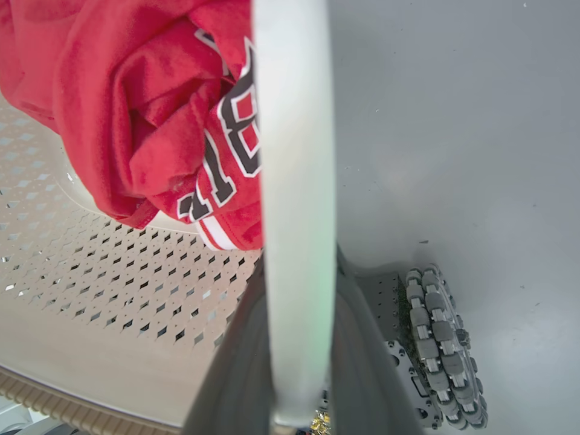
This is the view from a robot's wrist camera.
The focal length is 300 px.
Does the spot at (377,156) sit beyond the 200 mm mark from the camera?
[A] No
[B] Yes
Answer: [B] Yes
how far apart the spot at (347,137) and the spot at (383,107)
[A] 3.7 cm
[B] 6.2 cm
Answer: [B] 6.2 cm
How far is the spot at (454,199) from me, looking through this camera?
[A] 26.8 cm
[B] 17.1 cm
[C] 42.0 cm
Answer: [C] 42.0 cm
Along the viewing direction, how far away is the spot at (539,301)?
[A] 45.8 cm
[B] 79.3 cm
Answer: [A] 45.8 cm
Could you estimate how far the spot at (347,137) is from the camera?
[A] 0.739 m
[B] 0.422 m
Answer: [B] 0.422 m
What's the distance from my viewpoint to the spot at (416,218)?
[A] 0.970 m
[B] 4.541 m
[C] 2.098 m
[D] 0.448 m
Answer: [D] 0.448 m
